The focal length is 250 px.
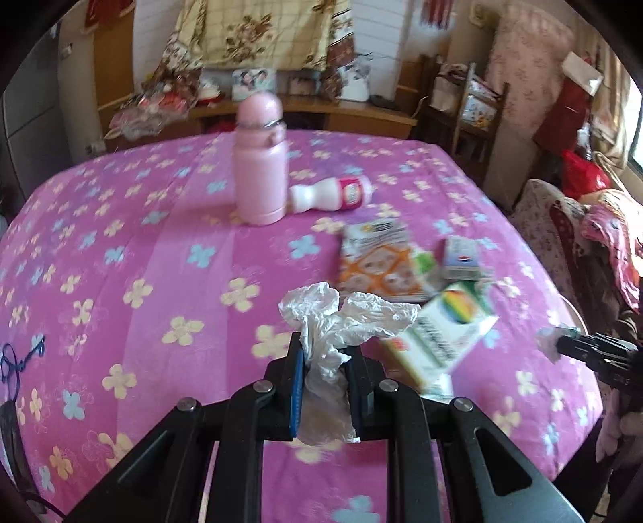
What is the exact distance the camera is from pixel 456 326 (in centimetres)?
17.0

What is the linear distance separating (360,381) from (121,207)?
1.591 ft

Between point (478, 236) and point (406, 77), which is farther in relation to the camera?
point (406, 77)

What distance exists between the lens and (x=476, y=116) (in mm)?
1060

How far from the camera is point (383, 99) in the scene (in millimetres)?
1308

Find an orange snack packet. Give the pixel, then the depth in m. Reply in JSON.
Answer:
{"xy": [380, 262], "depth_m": 0.253}

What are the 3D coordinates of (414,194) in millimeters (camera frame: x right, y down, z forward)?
(181, -159, 436)

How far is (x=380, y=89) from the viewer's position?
51.05 inches

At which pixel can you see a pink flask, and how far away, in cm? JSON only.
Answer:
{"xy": [260, 161], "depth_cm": 25.0}

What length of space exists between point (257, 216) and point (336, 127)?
1.195 meters

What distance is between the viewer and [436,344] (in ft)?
0.525

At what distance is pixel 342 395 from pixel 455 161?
1.559m

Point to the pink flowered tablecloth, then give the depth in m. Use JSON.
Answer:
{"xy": [121, 282], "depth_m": 0.235}

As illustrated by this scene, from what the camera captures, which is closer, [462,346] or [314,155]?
[462,346]

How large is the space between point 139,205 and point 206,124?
41.56 inches

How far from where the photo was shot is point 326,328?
115mm

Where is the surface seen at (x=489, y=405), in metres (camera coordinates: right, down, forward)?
(0.177, 0.136, 0.189)

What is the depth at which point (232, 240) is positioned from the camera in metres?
0.300

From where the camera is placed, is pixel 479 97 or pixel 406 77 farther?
pixel 406 77

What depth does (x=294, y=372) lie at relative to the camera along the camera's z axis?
0.084m

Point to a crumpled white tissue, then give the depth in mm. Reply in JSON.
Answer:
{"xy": [342, 318], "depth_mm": 120}
